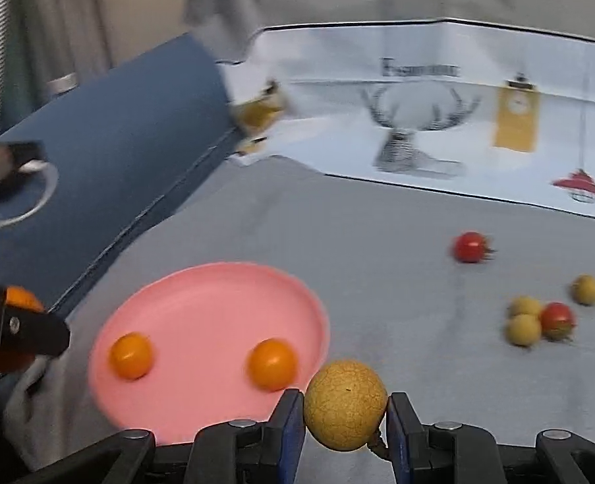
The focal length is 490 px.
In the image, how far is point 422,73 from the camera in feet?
2.228

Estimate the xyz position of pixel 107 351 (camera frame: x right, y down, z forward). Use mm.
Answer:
(-166, 90, 397)

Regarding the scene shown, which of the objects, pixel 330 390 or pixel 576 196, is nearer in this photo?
pixel 330 390

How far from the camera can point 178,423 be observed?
34.7 centimetres

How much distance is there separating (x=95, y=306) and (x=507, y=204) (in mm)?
462

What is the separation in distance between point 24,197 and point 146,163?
176mm

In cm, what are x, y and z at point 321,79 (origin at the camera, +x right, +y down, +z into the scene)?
(3.3, -25.4, 74.4)

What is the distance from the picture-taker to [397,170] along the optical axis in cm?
63.0

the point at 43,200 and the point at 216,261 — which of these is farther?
the point at 216,261

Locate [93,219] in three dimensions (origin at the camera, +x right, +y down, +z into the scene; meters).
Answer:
(-0.210, -0.026, 0.477)

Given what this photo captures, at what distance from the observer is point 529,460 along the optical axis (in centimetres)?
8.2

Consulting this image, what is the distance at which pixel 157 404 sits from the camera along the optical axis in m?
0.364

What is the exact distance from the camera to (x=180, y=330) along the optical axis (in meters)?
0.427

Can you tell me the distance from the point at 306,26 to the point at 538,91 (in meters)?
0.355

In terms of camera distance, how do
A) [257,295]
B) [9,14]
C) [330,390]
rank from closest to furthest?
[330,390]
[257,295]
[9,14]

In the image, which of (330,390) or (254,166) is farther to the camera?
(254,166)

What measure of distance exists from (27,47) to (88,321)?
0.715m

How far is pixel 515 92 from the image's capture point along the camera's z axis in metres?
0.635

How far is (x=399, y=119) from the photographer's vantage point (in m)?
0.705

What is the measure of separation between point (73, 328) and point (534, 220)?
493 mm

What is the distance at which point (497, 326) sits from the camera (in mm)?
397

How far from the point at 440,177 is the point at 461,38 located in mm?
216

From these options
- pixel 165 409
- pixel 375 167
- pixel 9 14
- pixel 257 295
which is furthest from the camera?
pixel 9 14
